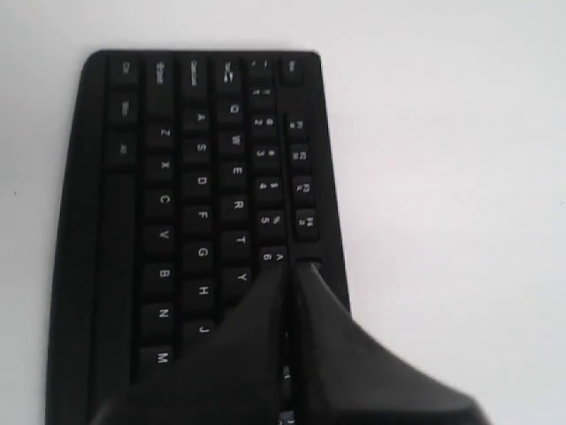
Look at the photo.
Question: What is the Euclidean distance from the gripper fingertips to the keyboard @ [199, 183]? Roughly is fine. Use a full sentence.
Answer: The Euclidean distance from the gripper fingertips to the keyboard is 5 inches.

